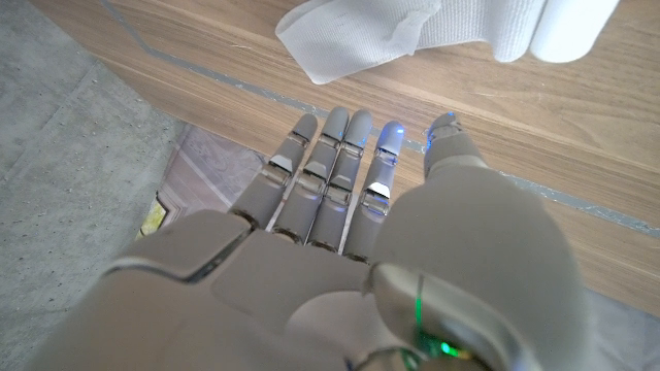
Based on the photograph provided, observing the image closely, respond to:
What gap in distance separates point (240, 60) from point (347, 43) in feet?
0.469

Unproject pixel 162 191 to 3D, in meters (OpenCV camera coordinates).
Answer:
(-0.417, -0.005, 0.556)

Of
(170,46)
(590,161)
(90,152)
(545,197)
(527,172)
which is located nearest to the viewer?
(590,161)

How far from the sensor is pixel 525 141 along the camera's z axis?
196 mm

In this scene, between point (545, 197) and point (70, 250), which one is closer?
point (545, 197)

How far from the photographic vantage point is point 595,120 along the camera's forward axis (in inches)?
6.17

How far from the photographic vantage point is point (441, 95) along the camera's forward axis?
189 mm

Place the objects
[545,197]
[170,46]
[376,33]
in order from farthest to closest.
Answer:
1. [170,46]
2. [545,197]
3. [376,33]

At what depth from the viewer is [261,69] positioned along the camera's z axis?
0.262m

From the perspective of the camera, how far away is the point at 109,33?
0.336 meters

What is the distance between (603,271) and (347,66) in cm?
47.7

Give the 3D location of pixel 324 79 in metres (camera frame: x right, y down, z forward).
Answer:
(-0.010, -0.107, 0.234)

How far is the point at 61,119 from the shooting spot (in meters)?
0.438

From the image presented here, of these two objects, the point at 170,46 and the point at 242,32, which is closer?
the point at 242,32

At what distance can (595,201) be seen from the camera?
22.6cm

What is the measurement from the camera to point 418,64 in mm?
174

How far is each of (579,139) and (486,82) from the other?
3.34 inches

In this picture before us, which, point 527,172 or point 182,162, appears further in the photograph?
point 182,162

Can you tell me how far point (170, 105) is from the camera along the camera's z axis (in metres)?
0.515

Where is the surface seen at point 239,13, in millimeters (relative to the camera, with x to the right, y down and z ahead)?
(-84, -147, 203)

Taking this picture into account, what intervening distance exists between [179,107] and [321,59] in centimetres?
44.1

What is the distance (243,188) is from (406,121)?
417 mm
